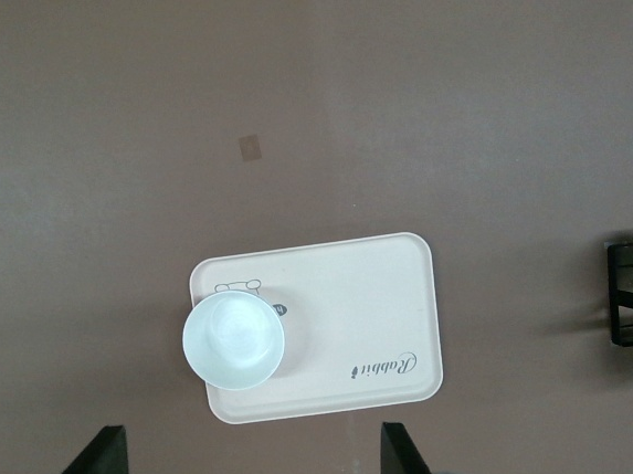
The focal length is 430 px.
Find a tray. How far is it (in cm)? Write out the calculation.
Pixel: (354, 301)
Edges: (307, 246), (329, 412)
Size in the image = sqrt((329 - 307)^2 + (412 - 246)^2) = 167 px
Real size ≈ 21.9 cm
Depth = focal length * real size / size in the image = 430 * 21.9 / 167 = 56.4 cm
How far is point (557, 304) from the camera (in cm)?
54.4
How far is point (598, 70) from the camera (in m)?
0.511
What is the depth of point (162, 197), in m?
0.537
